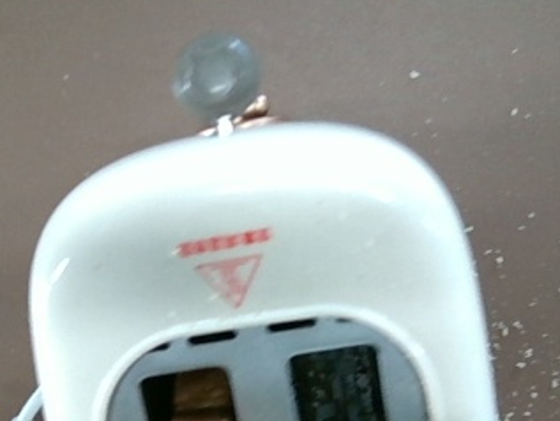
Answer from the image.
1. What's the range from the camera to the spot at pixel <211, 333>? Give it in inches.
~7.3 in.
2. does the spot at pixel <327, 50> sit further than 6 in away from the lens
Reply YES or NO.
YES.
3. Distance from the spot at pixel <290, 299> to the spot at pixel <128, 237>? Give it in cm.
~4.5 cm.
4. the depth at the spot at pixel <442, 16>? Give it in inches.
~13.1 in.
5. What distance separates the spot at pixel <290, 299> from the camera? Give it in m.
~0.179 m.
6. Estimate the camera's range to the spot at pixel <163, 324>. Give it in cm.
~17.9 cm.
